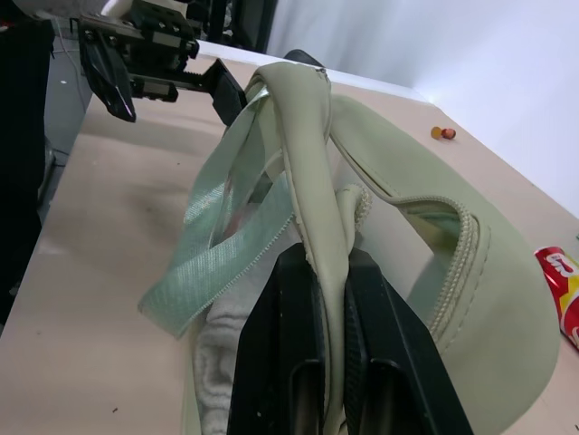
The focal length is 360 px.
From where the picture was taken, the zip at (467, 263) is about eight centimetres away.
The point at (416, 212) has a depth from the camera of eleven centimetres.
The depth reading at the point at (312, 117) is eleven centimetres.
